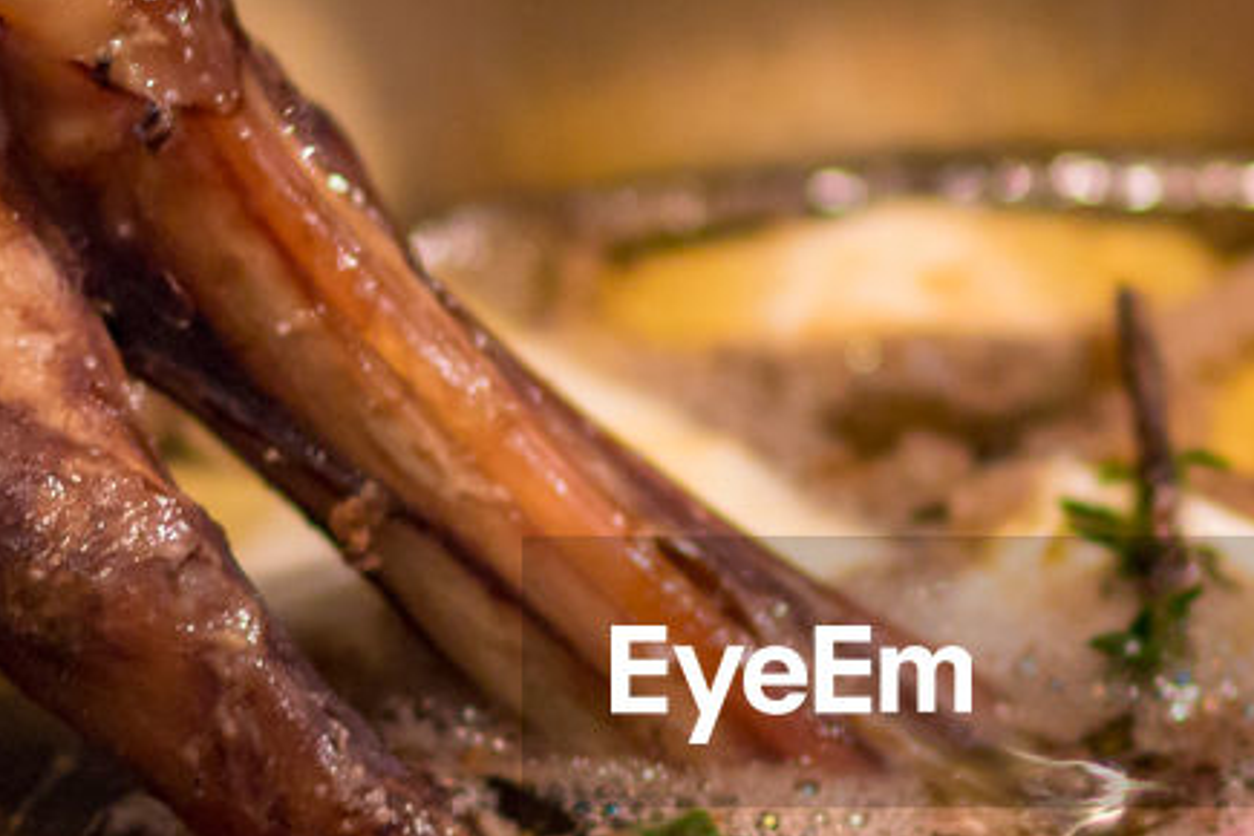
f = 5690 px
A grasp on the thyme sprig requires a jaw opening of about 0.010m.
